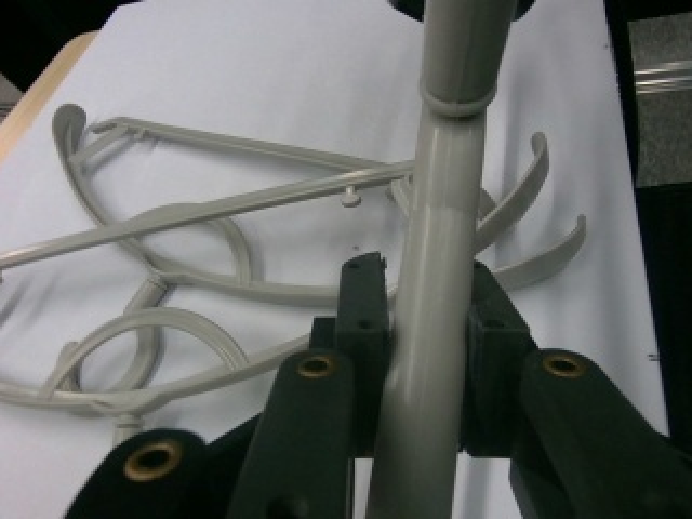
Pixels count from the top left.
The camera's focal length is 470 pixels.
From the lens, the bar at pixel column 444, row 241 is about 0.092 metres away.
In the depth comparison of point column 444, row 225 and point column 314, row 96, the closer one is point column 444, row 225.
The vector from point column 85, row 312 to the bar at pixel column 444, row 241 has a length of 0.275 metres.
